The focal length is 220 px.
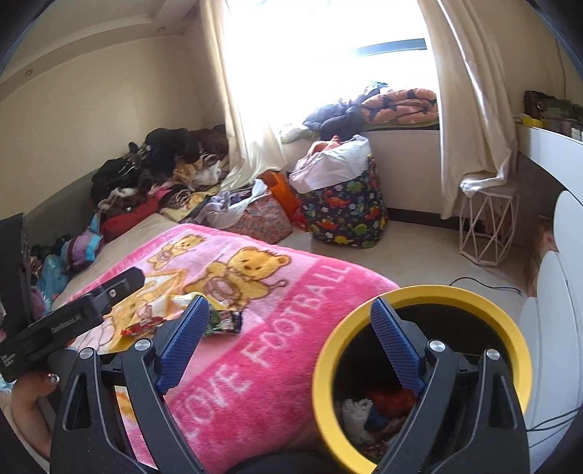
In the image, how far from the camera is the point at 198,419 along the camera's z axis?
0.192m

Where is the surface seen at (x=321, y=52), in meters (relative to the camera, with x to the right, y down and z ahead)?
(0.321, -1.919, 1.681)

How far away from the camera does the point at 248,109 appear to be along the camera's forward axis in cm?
159.9

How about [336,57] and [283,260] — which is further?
[336,57]

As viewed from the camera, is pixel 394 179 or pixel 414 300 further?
pixel 394 179

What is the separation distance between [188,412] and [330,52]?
259.5cm

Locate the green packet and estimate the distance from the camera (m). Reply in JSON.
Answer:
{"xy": [224, 322], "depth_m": 0.336}

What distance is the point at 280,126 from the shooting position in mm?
1755

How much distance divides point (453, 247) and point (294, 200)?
125.4 centimetres

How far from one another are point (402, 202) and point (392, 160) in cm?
29.9

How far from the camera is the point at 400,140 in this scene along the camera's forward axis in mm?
1168

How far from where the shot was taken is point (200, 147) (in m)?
1.674

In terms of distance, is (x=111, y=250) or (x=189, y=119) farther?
(x=189, y=119)

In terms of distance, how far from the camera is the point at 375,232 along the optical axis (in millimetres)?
1280

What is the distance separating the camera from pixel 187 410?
20.3cm

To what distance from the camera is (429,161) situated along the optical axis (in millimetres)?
1106

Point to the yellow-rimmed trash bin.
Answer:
(510, 328)

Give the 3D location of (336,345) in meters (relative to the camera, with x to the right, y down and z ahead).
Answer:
(0.054, 0.124, 0.237)

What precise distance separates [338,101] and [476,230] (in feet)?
4.305
